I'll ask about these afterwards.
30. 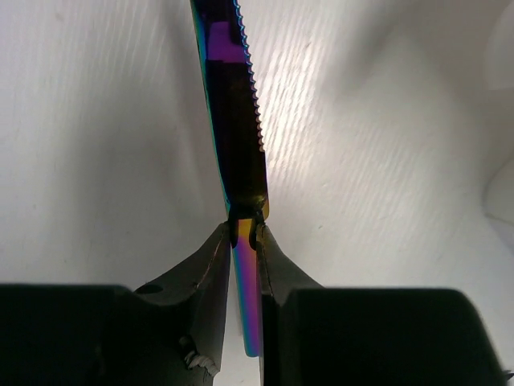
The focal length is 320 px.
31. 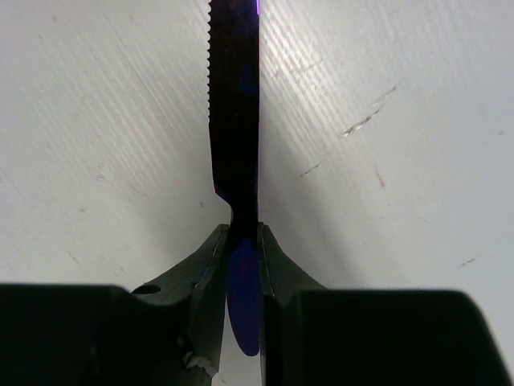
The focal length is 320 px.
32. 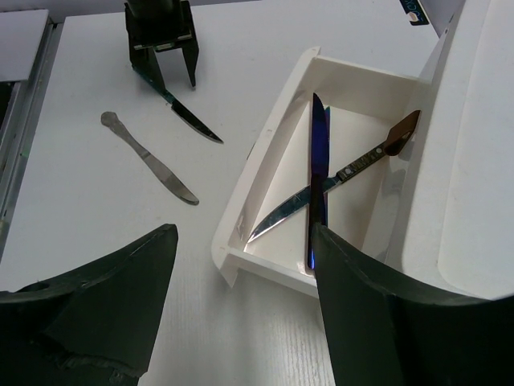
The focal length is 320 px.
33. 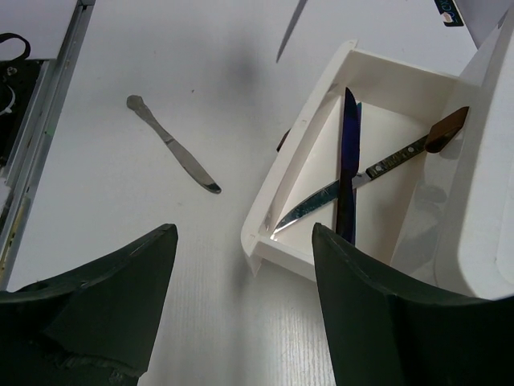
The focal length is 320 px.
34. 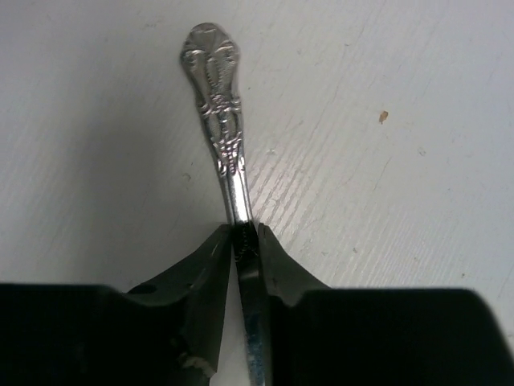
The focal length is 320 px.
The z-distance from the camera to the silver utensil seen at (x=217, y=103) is 14.3 centimeters.
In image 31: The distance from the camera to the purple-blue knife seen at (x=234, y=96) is 11.9 centimeters.
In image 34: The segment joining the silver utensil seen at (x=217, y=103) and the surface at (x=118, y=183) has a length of 5.6 centimeters.
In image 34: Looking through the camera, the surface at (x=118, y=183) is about 13.9 centimeters away.
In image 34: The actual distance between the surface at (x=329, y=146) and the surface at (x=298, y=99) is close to 2.8 centimeters.
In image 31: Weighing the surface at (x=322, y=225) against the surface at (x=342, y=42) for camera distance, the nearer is the surface at (x=342, y=42).
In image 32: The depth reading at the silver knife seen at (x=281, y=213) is 32.5 centimeters.
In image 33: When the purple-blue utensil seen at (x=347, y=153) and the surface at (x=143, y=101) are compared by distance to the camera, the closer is the purple-blue utensil seen at (x=347, y=153).
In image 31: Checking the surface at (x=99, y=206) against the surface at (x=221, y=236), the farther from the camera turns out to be the surface at (x=99, y=206).
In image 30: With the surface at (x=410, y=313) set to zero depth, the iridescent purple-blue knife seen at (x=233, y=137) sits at 8.4 centimeters.
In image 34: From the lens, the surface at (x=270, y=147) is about 15.0 centimeters away.
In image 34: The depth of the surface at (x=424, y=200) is 16.8 centimeters.
